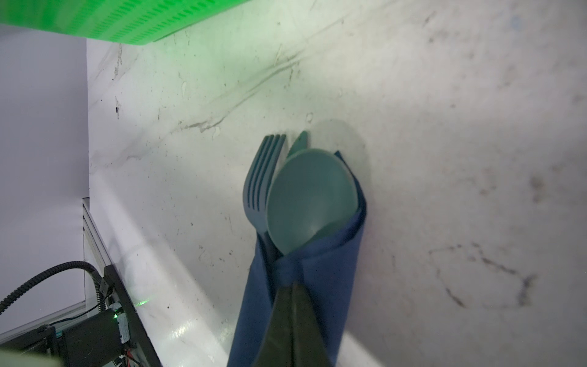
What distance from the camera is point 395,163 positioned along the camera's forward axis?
78 mm

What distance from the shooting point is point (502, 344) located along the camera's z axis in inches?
2.54

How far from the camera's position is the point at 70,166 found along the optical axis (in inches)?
16.64

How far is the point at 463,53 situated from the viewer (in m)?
0.065

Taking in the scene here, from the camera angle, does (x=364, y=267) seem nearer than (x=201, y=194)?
Yes

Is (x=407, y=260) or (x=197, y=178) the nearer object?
(x=407, y=260)

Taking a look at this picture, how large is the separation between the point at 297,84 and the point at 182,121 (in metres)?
0.117

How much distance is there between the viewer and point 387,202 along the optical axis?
81 mm

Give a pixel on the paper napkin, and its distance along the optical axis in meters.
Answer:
(330, 270), 0.084 meters

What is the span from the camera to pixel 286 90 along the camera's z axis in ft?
0.348

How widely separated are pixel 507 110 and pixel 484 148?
0.036ft

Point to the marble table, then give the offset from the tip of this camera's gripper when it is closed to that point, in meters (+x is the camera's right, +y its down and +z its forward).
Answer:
(445,159), offset (0.054, -0.056, -0.025)

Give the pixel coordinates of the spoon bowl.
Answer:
(309, 196)

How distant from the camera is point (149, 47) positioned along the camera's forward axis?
202 mm

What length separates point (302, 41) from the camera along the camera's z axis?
3.87 inches

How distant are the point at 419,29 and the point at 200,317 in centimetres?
22.8

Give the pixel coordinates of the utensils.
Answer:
(273, 222)

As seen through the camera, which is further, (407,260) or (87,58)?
(87,58)

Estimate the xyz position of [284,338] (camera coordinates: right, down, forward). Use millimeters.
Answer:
(-2, 47, 64)

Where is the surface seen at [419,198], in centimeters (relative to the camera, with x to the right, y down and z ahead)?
(4.7, 0.7, 7.5)
